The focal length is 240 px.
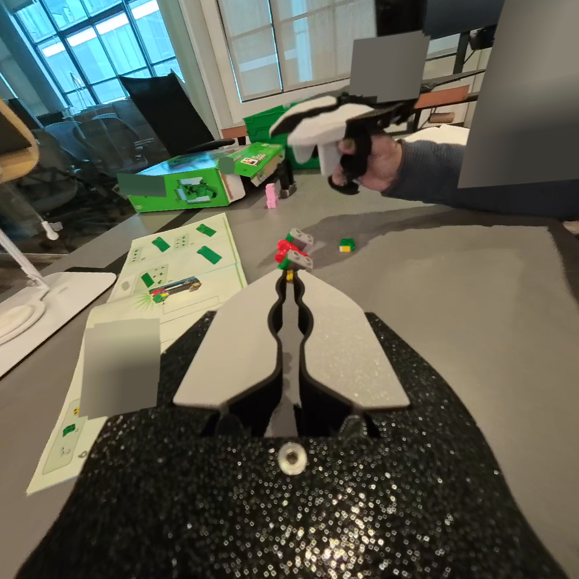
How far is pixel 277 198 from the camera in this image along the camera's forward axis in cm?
49.1

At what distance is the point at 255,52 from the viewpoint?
11.350ft

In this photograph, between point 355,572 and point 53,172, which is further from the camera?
point 53,172

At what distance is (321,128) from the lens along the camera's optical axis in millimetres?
227

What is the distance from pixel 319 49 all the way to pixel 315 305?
451.6 centimetres

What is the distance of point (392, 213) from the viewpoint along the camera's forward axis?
0.366 metres

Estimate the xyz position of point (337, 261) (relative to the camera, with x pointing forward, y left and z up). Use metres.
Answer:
(0.299, -0.059, 0.035)

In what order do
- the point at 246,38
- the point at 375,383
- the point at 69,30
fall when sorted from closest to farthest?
the point at 375,383
the point at 246,38
the point at 69,30

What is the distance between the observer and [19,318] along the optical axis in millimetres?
303

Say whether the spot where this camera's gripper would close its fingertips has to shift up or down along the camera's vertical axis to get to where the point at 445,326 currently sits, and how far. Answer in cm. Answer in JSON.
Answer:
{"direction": "down", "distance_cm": 4.0}

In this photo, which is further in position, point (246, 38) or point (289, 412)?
point (246, 38)

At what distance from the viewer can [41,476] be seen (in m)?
0.167

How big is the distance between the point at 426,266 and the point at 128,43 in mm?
5762

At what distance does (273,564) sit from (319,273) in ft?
0.849

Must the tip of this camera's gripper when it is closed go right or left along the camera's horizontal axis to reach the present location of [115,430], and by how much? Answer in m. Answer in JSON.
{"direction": "left", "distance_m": 0.041}

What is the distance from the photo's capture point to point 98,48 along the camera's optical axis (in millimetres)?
3873

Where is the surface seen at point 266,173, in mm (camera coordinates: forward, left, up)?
(510, 48, 244)

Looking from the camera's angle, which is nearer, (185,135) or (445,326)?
(445,326)

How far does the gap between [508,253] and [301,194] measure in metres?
0.355

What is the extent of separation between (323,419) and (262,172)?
507 mm

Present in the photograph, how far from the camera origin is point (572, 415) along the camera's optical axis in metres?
0.142

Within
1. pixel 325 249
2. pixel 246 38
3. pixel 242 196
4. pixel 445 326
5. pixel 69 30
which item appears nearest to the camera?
pixel 445 326

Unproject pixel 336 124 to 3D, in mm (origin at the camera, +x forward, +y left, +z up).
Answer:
(227, -44, 154)

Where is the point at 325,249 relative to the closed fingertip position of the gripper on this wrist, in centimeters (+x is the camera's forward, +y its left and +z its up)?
(17.8, -4.8, 4.4)

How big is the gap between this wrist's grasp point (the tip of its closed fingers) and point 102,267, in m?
0.402

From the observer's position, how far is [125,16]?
11.609ft

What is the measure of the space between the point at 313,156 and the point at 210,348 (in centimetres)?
29.6
